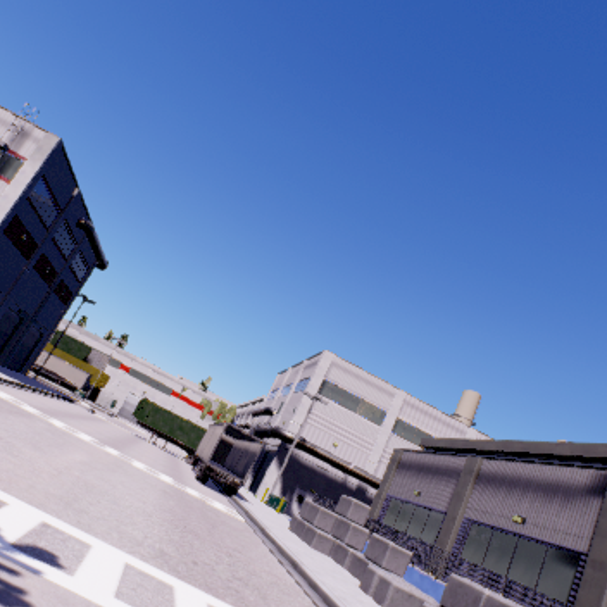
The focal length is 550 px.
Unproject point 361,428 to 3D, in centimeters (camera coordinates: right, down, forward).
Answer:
(527, 1190, 5260)

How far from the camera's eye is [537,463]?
1973 centimetres

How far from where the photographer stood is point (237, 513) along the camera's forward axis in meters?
26.8

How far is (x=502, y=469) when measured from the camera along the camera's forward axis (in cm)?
2158

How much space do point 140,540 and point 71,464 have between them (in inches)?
226

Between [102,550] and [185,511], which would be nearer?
[102,550]

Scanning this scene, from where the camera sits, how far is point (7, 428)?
15.3 m

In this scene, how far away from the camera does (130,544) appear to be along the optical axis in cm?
952

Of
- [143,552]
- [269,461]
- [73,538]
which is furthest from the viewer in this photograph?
[269,461]

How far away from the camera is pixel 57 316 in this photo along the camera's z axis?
180 ft

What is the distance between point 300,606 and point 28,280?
38.6 meters

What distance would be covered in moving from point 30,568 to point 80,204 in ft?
143

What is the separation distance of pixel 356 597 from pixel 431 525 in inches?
372

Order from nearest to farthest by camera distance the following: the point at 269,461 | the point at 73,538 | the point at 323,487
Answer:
the point at 73,538
the point at 323,487
the point at 269,461

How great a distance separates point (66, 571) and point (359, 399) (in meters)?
47.9

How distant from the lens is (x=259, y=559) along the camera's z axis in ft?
51.2

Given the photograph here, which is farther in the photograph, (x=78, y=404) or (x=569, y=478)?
(x=78, y=404)

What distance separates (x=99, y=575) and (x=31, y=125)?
3550 centimetres

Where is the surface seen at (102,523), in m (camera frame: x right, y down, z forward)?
(-3.74, 4.08, 9.96)

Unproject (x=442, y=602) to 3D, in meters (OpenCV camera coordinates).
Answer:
(3.91, 8.58, 16.06)

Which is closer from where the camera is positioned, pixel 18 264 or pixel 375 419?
pixel 18 264

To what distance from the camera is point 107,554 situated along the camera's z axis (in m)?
8.17

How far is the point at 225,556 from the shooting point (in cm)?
1327
